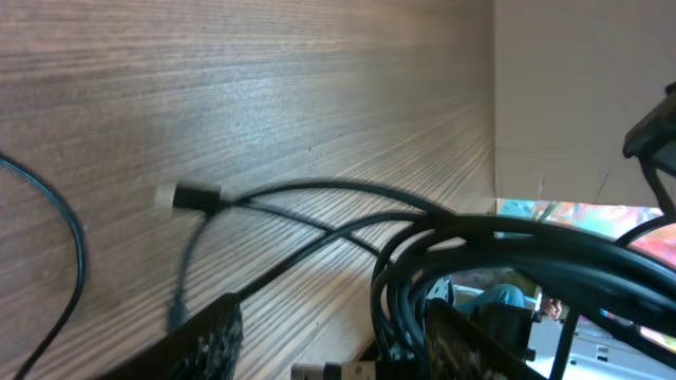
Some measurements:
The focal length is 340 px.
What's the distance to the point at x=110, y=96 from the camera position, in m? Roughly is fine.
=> Around 0.18 m.
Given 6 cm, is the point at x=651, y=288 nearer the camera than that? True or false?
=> False.
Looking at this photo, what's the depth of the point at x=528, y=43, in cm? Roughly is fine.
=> It's roughly 73 cm from the lens.
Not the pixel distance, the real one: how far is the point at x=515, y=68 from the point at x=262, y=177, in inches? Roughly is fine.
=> ~28 in
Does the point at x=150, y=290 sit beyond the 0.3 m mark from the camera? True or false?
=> False.
